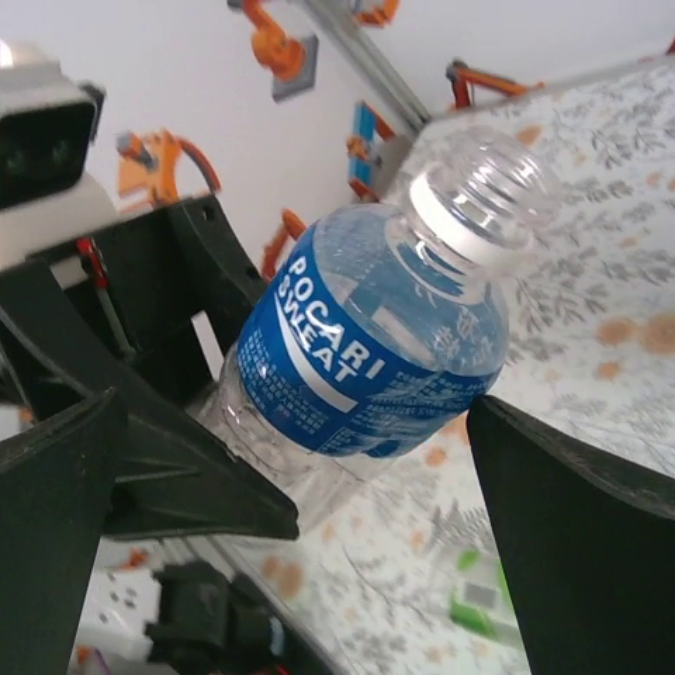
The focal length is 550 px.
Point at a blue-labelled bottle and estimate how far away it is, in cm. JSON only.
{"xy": [373, 341], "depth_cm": 12.2}
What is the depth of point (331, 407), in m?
0.137
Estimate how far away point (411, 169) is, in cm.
87.4
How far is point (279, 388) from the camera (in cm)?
14.5
